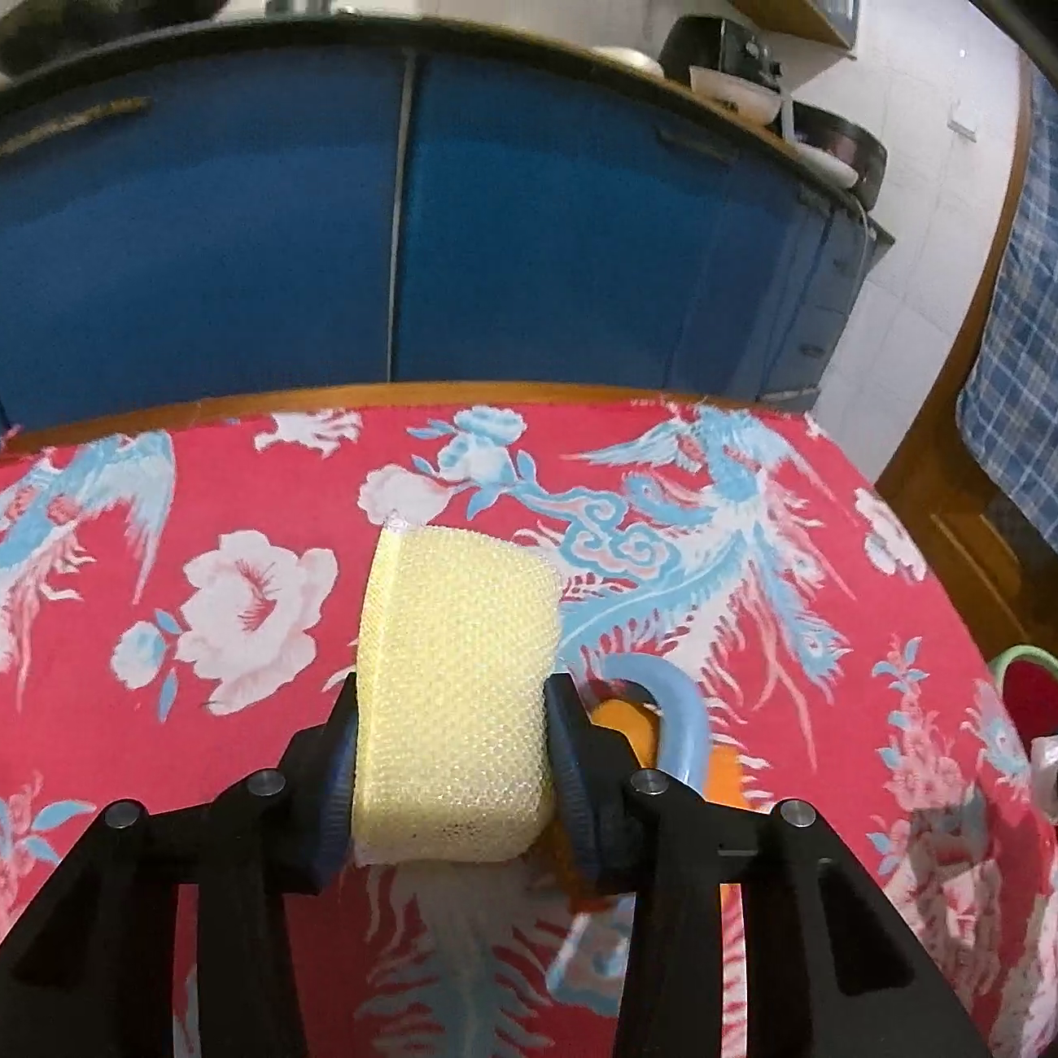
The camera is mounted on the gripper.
> Would the yellow sponge go between two walls 3 inches apart?
Yes.
> depth from camera for the red floral cloth
Use a full sentence.
In this image, the depth of the red floral cloth is roughly 6.0 inches.
